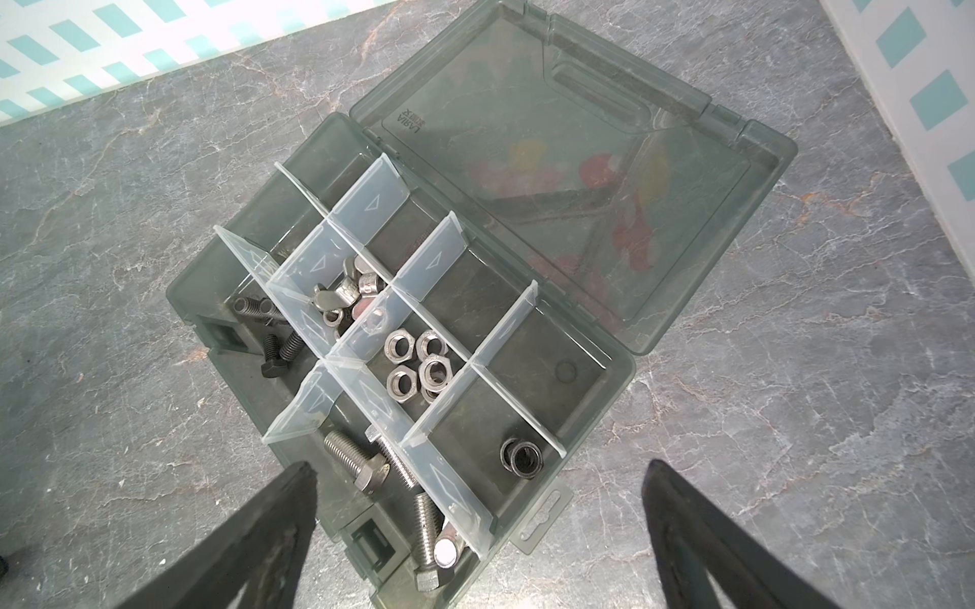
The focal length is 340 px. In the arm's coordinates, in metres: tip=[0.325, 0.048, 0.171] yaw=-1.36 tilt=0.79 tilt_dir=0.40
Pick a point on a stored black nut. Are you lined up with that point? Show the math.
Stored black nut: at (523, 462)
Going straight down, the gripper lands at: (514, 440)
Error right in the picture ≈ 0.005 m
Error up in the picture ≈ -0.012 m
Picture right, in the arm's axes = (cos(yaw), sin(yaw)) = (cos(-1.36), sin(-1.36)) = (0.209, -0.978)
Picture up, in the arm's axes = (-sin(yaw), cos(yaw)) = (0.978, 0.209)
Move = error right × picture right + error up × picture up = 0.005 × (0.209, -0.978) + (-0.012) × (0.978, 0.209) = (-0.011, -0.007) m
Target = tip + move = (0.325, 0.048) + (-0.011, -0.007) = (0.314, 0.041) m
Distance to move = √((-0.011)² + (-0.007)²) = 0.013 m
Lined up (within 0.02 m)? 0.013 < 0.02, so yes
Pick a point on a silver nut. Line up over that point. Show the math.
Silver nut: at (401, 341)
Going straight down, the gripper lands at: (514, 440)
Error right in the picture ≈ -0.090 m
Error up in the picture ≈ 0.068 m
Picture right, in the arm's axes = (cos(yaw), sin(yaw)) = (cos(-1.36), sin(-1.36)) = (0.209, -0.978)
Picture up, in the arm's axes = (-sin(yaw), cos(yaw)) = (0.978, 0.209)
Move = error right × picture right + error up × picture up = -0.090 × (0.209, -0.978) + 0.068 × (0.978, 0.209) = (0.048, 0.102) m
Target = tip + move = (0.325, 0.048) + (0.048, 0.102) = (0.373, 0.150) m
Distance to move = √(0.048² + 0.102²) = 0.113 m
Lined up before moving (within 0.02 m)? 0.113 ≥ 0.02, so no
